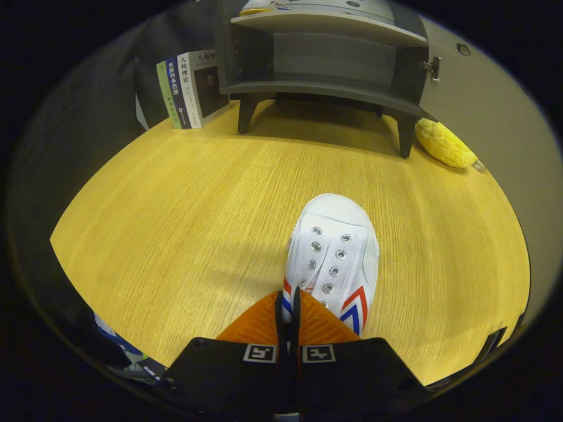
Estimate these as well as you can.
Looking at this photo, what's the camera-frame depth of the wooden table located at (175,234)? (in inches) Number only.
7.9
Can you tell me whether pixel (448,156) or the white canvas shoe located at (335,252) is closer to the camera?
white canvas shoe located at (335,252)
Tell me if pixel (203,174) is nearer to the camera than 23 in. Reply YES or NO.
YES.
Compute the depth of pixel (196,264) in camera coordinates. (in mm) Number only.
177
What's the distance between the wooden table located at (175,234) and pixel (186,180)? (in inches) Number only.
4.1
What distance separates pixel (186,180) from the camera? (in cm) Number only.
25.9
